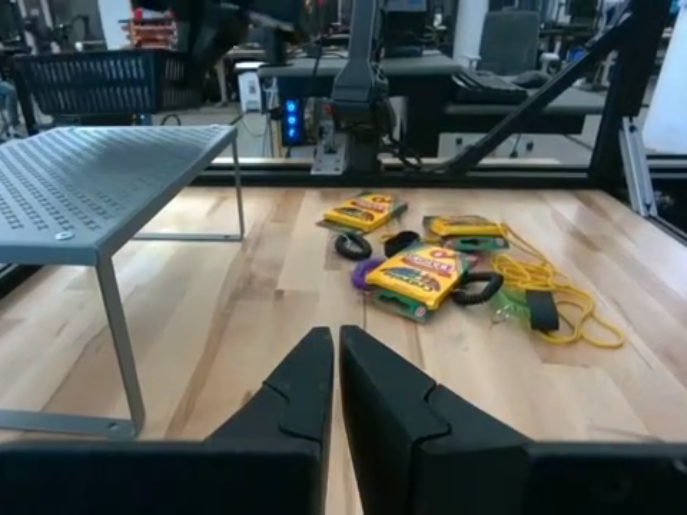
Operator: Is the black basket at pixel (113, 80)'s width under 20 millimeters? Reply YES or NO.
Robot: NO.
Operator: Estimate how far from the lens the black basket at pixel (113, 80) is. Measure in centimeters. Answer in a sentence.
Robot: Seen from the camera, the black basket at pixel (113, 80) lies at a depth of 39.2 centimeters.
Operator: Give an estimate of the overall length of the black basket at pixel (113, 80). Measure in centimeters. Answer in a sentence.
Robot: The object referred to as the black basket at pixel (113, 80) is roughly 14.9 centimeters long.
